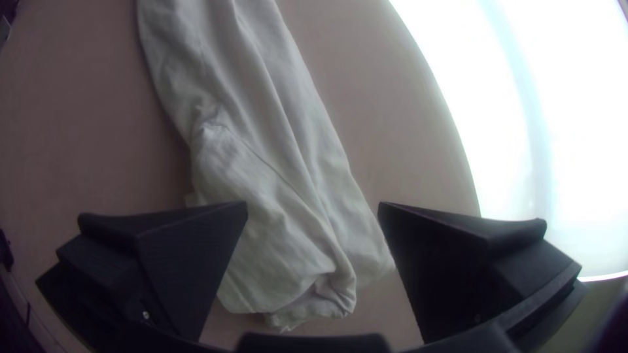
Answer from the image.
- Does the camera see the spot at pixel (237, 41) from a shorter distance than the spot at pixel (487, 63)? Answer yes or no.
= yes
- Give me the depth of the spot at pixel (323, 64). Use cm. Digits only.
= 24.5
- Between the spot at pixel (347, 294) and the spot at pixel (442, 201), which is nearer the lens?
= spot at pixel (347, 294)
